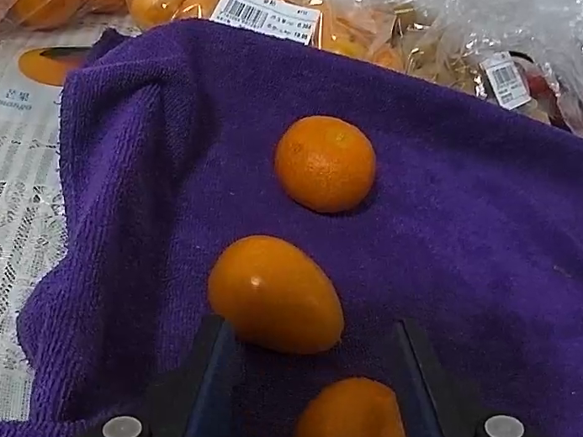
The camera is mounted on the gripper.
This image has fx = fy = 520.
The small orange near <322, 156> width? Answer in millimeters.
The small orange near <322, 156>: about 40 millimeters.

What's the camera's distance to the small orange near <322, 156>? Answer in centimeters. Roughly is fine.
Approximately 19 centimeters.

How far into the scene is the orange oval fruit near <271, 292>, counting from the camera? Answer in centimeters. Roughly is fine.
Depth: 14 centimeters.

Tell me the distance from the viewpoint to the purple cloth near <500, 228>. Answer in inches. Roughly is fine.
About 10 inches from the camera.

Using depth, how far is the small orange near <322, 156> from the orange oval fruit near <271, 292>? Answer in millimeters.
It's about 69 millimeters.

